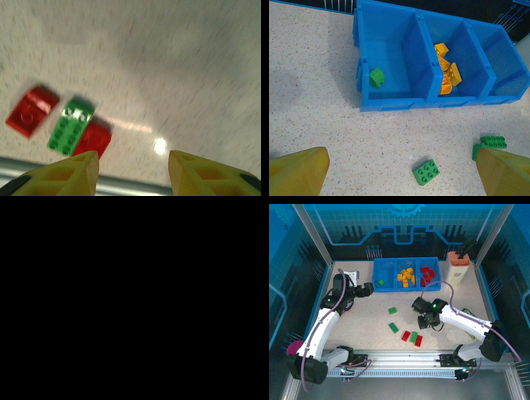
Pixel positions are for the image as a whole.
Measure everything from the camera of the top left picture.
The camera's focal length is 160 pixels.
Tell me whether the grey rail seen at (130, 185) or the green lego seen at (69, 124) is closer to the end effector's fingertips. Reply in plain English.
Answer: The green lego, it's closer.
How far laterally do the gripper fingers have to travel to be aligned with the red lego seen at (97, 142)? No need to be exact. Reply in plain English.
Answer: Close to 4 cm to the left.
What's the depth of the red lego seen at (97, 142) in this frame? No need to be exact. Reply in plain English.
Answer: I'd say 19 cm.
